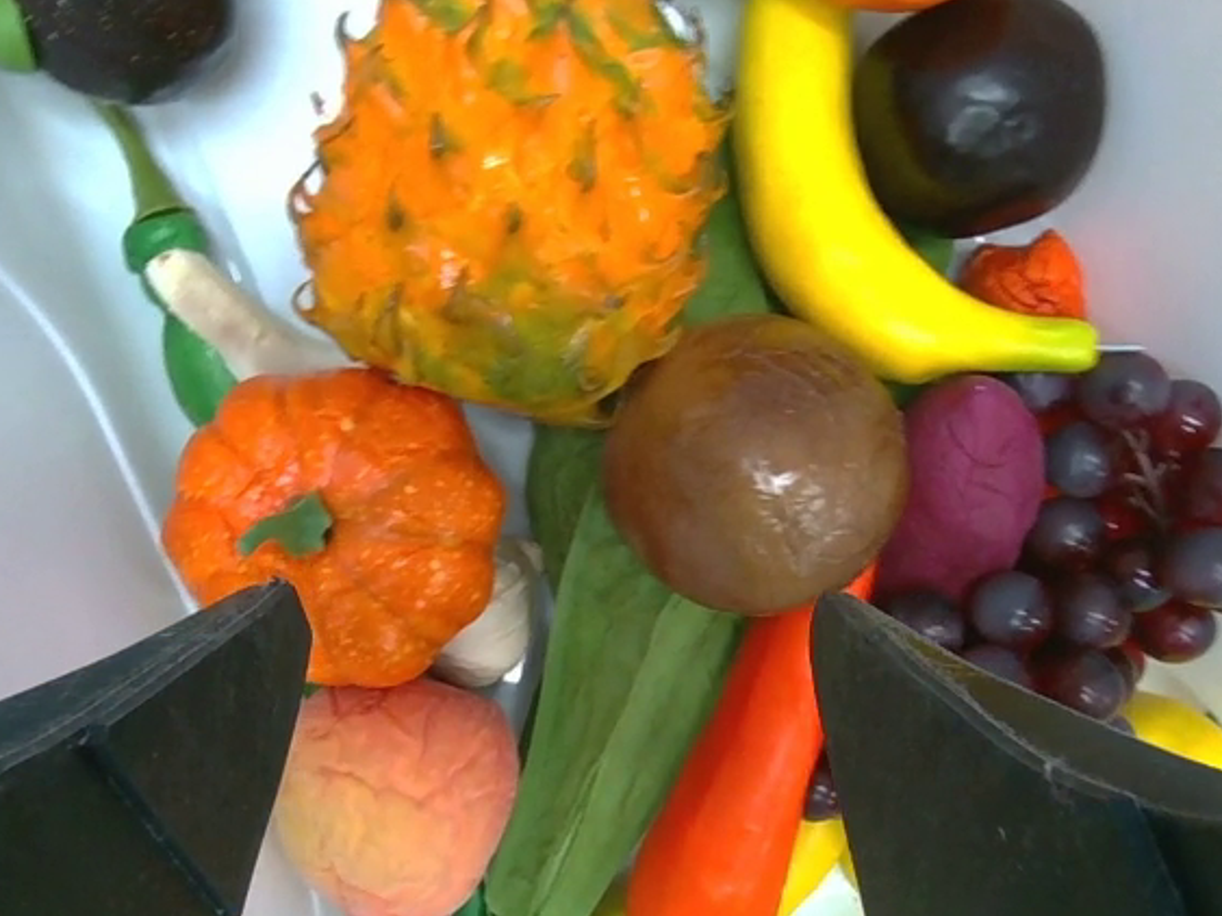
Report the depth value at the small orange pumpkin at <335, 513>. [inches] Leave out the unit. 8
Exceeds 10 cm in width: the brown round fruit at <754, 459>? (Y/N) N.
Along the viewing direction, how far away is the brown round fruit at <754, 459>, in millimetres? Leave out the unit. 217
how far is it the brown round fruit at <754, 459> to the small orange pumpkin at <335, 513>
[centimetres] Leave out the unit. 10
